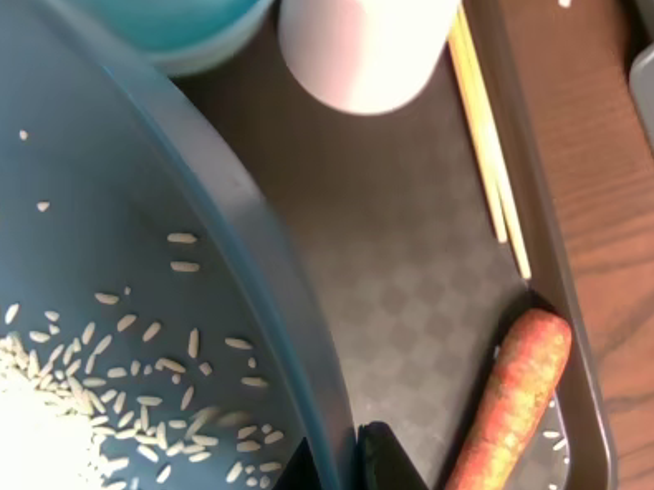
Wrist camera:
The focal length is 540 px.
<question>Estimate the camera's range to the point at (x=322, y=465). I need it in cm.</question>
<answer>6.8 centimeters from the camera.</answer>
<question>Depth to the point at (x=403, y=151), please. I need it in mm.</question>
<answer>I'd estimate 250 millimeters.</answer>
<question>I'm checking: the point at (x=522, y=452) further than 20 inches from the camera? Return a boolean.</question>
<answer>false</answer>
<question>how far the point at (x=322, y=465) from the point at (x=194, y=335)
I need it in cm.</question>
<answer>5.5 centimeters or so.</answer>
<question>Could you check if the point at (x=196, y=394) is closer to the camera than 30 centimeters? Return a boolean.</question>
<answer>true</answer>
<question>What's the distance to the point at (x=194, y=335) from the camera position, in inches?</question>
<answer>4.5 inches or so.</answer>
